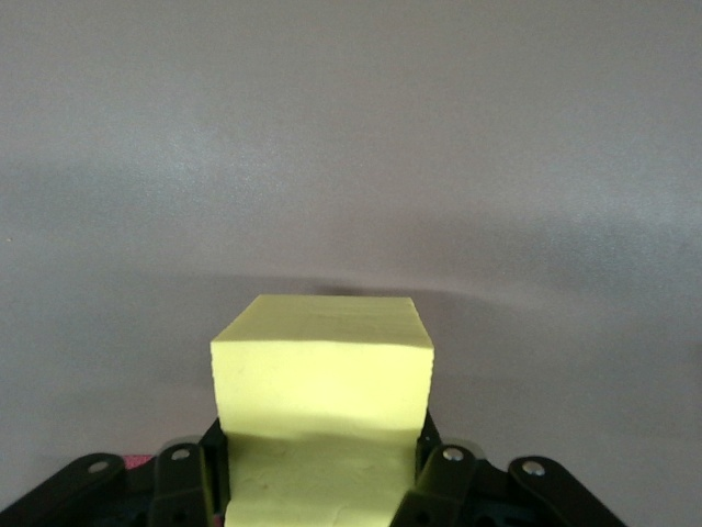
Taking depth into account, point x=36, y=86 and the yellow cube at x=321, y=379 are 224 mm apart.
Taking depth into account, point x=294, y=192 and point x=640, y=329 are 191 mm apart.
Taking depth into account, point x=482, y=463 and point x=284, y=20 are 209 mm apart.
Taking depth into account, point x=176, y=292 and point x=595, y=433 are 238 mm apart.
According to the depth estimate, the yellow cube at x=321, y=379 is 119 mm from the camera.
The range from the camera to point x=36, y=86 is 219 mm.
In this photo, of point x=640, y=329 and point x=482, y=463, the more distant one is point x=640, y=329.
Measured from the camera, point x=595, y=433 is 226 mm away.
